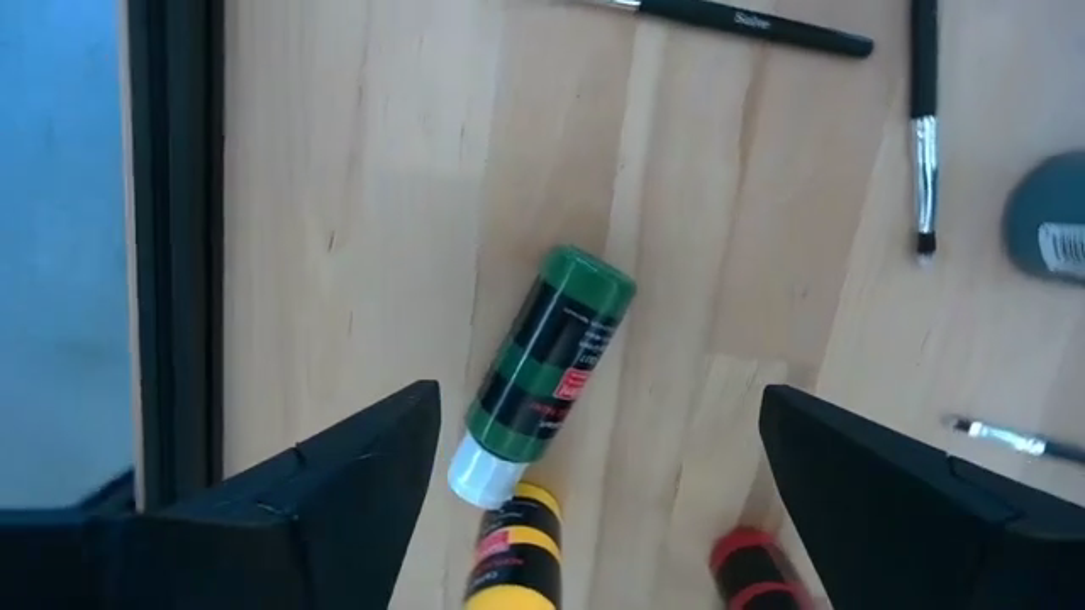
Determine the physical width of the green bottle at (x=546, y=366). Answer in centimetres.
3.2 centimetres.
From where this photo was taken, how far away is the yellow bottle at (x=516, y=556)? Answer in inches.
7.3 inches.
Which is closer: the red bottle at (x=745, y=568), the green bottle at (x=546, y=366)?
The green bottle.
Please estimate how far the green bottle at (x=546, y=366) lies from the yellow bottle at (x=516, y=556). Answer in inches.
2.6 inches.
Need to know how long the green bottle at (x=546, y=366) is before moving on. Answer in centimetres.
10.1 centimetres.
